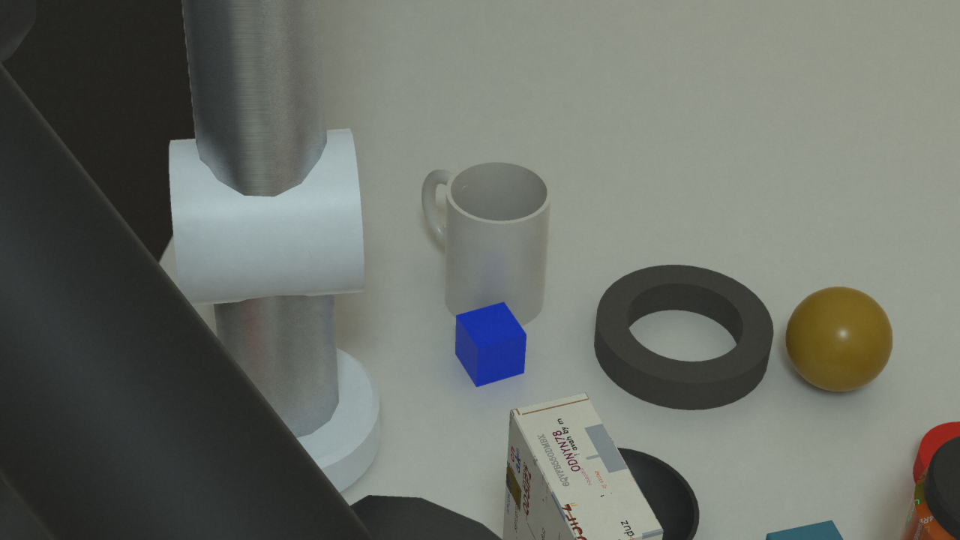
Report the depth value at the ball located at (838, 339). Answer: The ball located at (838, 339) sits 941 mm from the camera.
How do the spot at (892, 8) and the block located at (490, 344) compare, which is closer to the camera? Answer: From the camera's viewpoint, the closer of the spot at (892, 8) and the block located at (490, 344) is the block located at (490, 344).
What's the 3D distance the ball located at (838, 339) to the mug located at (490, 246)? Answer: As the crow flies, the ball located at (838, 339) to the mug located at (490, 246) is 224 mm.
